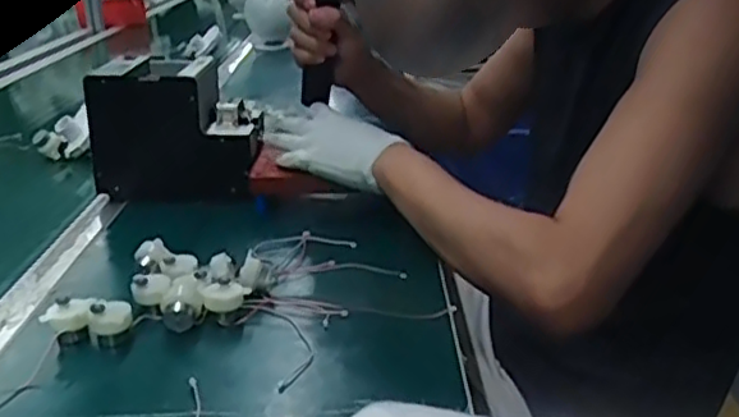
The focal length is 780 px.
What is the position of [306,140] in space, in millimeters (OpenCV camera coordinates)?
(-67, -72, 821)

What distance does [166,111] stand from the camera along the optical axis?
84.6 cm

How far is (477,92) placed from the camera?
1000mm

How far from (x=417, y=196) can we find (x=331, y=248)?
0.340 feet

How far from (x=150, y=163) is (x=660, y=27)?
54.3 cm

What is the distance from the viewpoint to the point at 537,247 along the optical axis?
597 mm

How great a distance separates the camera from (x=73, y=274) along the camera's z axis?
0.71 m

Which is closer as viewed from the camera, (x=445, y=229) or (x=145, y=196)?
(x=445, y=229)

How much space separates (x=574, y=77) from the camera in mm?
831

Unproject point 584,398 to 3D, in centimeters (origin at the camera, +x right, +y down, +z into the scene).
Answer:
(21.7, 19.1, 78.4)

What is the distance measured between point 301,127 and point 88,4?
1.38 meters

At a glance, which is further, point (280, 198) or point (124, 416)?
point (280, 198)

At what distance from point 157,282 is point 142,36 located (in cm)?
166.5

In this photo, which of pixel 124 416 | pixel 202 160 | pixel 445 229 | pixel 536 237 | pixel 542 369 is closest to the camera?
pixel 124 416

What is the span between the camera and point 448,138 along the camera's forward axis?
0.97 m

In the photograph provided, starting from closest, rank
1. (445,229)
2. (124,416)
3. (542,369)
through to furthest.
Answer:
(124,416)
(445,229)
(542,369)

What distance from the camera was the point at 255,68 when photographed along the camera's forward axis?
1.70 m

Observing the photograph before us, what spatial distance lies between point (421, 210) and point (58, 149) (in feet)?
1.85

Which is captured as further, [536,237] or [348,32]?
[348,32]

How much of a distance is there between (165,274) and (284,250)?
0.13 m

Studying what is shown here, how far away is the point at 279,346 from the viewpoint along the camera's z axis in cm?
58.5

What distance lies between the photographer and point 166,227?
2.791ft

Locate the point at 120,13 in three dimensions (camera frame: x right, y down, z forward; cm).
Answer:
(-65.6, -51.5, 205.8)
